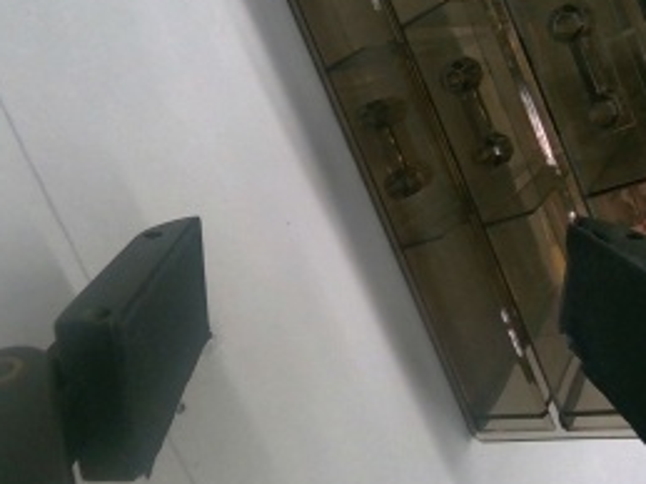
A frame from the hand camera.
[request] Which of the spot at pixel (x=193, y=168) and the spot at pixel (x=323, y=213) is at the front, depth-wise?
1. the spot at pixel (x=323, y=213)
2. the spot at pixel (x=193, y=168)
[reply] 2
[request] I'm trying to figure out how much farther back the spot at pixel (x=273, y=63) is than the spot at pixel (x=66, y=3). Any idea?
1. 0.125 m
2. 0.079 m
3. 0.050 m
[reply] 3
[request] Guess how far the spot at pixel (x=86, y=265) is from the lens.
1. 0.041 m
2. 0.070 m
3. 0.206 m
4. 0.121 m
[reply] 4
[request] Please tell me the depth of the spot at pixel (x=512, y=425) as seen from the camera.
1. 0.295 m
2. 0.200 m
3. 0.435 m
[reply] 2
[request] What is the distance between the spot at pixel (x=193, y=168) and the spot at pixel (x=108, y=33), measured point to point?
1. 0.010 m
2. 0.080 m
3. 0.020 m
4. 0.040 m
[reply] 4
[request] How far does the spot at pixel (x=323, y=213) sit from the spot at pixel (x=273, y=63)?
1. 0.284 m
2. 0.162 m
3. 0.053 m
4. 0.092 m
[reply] 3
